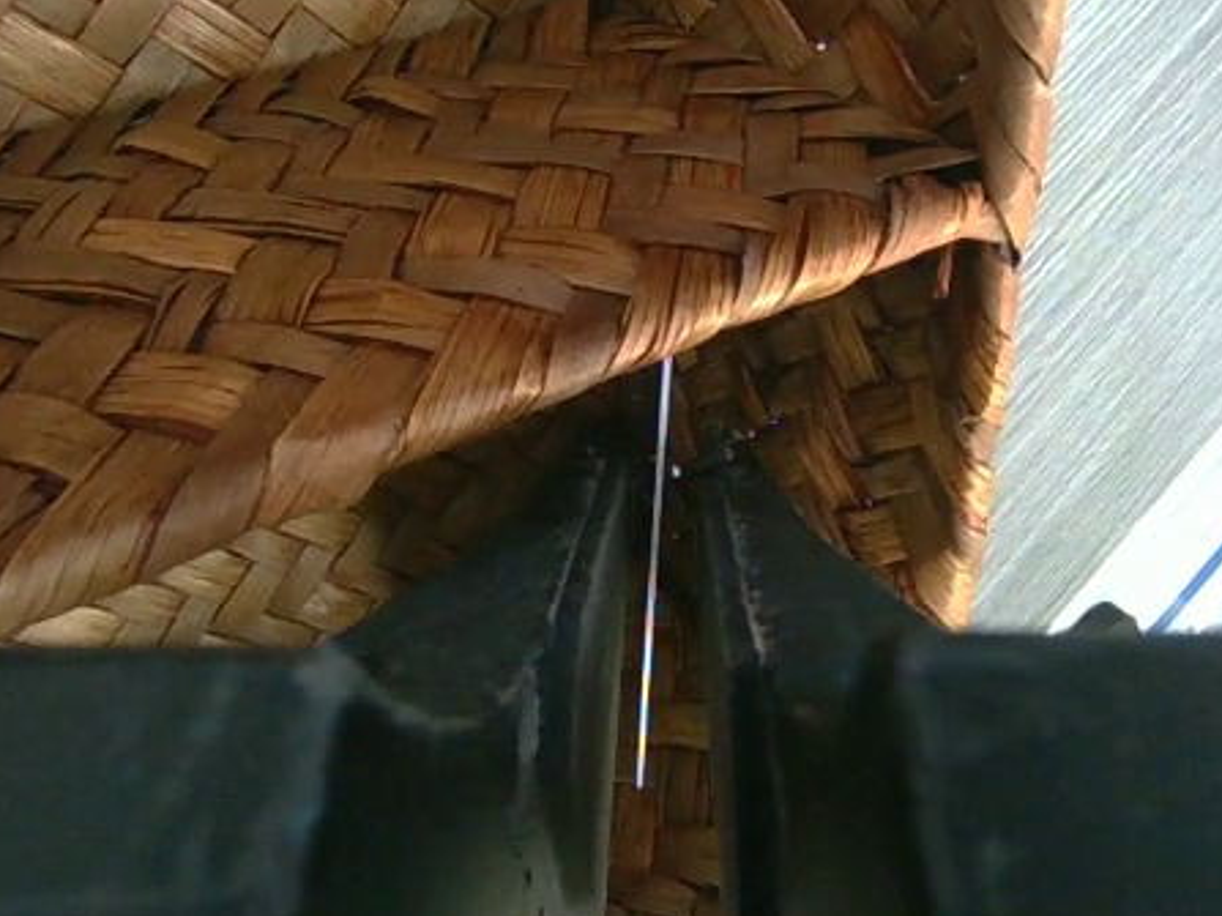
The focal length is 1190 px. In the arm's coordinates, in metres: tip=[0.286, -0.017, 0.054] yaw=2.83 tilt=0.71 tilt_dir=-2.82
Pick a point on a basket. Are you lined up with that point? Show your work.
Basket: pixel (154, 176)
Where the gripper would land if it went straight down: (494, 320)
Error right in the image: about -0.048 m
Error up in the image: about 0.042 m
Image right, in the arm's axes = (cos(yaw), sin(yaw)) = (cos(2.83), sin(2.83)) = (-0.952, 0.307)
Image up, in the arm's axes = (-sin(yaw), cos(yaw)) = (-0.307, -0.952)
Move = error right * image right + error up * image up = -0.048 * (-0.952, 0.307) + 0.042 * (-0.307, -0.952) = (0.033, -0.055) m
Target = tip + move = (0.286, -0.017) + (0.033, -0.055) = (0.319, -0.072) m
Length of the move = sqrt(0.033^2 + (-0.055)^2) = 0.064 m
Lined up (within 0.02 m)? 0.064 >= 0.02, so no
